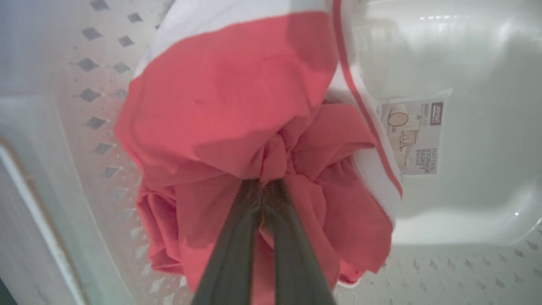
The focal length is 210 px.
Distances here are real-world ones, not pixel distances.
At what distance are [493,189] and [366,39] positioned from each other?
141 millimetres

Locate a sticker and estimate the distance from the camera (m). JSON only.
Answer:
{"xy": [417, 135], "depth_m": 0.153}

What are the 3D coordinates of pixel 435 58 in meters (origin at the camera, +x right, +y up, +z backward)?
(0.109, 0.059, -0.133)

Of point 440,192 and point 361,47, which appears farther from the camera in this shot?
point 440,192

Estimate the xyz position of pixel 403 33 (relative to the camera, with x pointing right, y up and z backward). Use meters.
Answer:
(0.082, 0.070, -0.125)

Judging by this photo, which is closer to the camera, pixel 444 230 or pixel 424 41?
pixel 424 41

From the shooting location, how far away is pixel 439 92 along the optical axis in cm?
14.2

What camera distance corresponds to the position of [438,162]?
0.15 meters

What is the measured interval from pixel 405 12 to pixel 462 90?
72 millimetres

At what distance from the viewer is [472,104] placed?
13.7cm

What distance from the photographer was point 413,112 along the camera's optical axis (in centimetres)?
14.9

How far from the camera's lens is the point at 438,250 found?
16.5 centimetres

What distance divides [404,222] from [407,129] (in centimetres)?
7.8

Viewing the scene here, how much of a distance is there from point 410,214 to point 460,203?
0.119 feet

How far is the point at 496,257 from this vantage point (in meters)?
0.14

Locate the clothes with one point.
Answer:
[237,97]

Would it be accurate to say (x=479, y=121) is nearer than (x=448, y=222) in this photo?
Yes

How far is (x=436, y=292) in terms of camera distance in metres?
0.15

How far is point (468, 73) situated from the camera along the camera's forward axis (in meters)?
0.13
